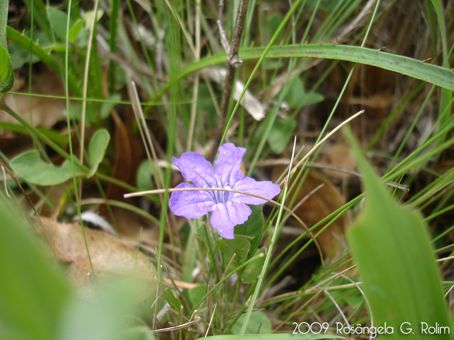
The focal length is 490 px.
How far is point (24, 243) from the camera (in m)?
0.103
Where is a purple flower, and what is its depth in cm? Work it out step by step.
Position in the image: (218, 200)
Endpoints: (179, 184), (274, 196)
Apparent span = sqrt((274 - 179)**2 + (196 - 184)**2) = 96 px
Actual span ~ 3.1 cm
Depth = focal length * actual span / apparent span = 490 * 3.1 / 96 = 15.8 cm
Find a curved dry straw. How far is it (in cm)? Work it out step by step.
Position in the image: (234, 191)
Endpoints: (123, 195), (316, 239)
Apparent span = sqrt((316 - 123)**2 + (239 - 195)**2) = 198 px
Actual span ~ 5.9 cm
Depth = focal length * actual span / apparent span = 490 * 5.9 / 198 = 14.6 cm
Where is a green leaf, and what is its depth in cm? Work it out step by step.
Position in the image: (42, 170)
Endpoints: (10, 164), (85, 173)
Apparent span = sqrt((85 - 10)**2 + (173 - 164)**2) = 76 px
Actual span ~ 2.9 cm
Depth = focal length * actual span / apparent span = 490 * 2.9 / 76 = 18.7 cm
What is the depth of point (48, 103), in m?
0.228
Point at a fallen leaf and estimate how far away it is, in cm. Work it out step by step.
Position in the image: (99, 253)
Endpoints: (34, 227), (155, 283)
Apparent span = sqrt((155 - 34)**2 + (283 - 227)**2) = 133 px
Actual span ~ 5.1 cm
Depth = focal length * actual span / apparent span = 490 * 5.1 / 133 = 18.8 cm
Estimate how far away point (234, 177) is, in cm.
16.9
